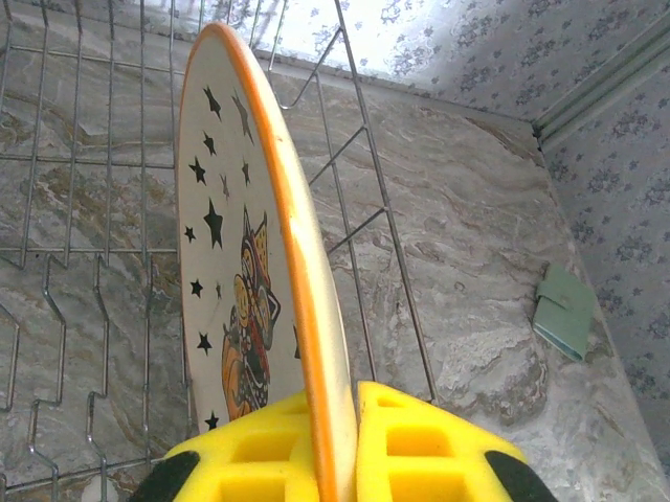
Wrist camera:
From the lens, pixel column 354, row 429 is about 6.1 cm away.
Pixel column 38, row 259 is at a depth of 30.6 cm.
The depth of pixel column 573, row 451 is 43.9 cm.
